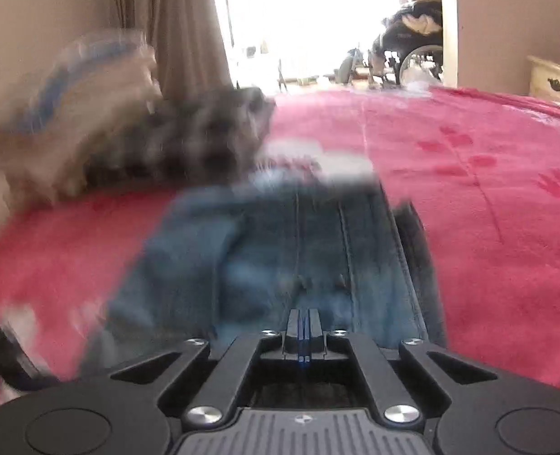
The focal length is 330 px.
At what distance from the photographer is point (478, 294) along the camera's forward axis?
0.693 ft

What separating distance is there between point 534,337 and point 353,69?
2.349m

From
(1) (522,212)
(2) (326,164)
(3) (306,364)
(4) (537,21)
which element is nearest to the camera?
(3) (306,364)

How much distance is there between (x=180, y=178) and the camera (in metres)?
0.416

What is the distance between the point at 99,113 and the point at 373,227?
50.9cm

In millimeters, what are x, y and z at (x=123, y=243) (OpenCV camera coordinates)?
(-171, 16, 339)

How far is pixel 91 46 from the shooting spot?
0.454 meters

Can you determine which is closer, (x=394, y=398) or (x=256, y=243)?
(x=394, y=398)

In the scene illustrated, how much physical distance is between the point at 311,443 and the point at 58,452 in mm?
46

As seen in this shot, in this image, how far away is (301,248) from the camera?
217 millimetres

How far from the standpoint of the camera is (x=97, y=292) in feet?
0.902

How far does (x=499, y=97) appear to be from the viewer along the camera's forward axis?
2.150 feet

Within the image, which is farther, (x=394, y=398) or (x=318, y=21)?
(x=318, y=21)

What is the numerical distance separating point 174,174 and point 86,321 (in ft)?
0.731

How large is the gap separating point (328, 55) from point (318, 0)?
56.6 centimetres

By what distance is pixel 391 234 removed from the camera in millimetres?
205

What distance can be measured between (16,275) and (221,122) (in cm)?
32.6

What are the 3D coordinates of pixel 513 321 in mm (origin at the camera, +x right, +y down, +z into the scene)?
(158, 64, 184)

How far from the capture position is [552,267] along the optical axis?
216 millimetres

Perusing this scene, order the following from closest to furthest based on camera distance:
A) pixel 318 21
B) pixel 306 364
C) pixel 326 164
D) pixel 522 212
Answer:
pixel 306 364
pixel 522 212
pixel 326 164
pixel 318 21

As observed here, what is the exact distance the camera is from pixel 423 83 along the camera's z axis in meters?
1.743

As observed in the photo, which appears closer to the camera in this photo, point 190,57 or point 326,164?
point 326,164

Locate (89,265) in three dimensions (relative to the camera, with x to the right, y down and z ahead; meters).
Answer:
(-0.200, 0.039, 0.312)
